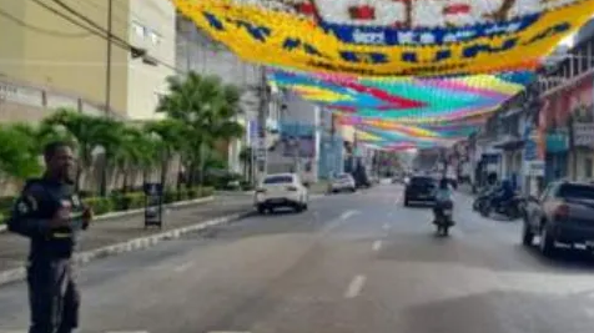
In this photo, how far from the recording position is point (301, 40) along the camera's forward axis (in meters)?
21.8

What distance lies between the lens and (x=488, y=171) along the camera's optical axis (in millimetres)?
79064

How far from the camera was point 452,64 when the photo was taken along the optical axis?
24.3 meters

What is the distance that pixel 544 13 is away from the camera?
58.5ft

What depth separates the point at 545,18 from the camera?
18.4 m

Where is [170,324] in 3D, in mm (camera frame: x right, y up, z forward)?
(-1448, -1818, 10344)

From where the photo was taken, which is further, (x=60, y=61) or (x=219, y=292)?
(x=60, y=61)

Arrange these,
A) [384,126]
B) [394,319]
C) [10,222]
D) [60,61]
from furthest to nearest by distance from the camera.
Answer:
[384,126] > [60,61] > [394,319] > [10,222]

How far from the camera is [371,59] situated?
2369 cm

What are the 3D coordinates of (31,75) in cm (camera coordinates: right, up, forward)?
(-1532, 528, 5248)

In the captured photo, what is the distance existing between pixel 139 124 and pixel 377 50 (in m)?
22.1

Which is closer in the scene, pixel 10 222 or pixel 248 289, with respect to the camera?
pixel 10 222

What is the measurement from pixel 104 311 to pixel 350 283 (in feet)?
13.6

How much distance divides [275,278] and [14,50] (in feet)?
136

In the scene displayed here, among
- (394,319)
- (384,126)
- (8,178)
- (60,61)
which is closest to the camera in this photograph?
(394,319)

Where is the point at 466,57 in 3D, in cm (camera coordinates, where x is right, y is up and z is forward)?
(445, 286, 2321)

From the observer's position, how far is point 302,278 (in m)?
14.7

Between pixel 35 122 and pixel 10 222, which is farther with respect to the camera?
pixel 35 122

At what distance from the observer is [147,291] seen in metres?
13.4

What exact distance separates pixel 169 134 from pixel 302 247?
62.9ft

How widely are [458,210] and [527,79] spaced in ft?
30.2

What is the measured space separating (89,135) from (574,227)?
1709 cm

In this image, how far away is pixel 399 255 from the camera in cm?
1889
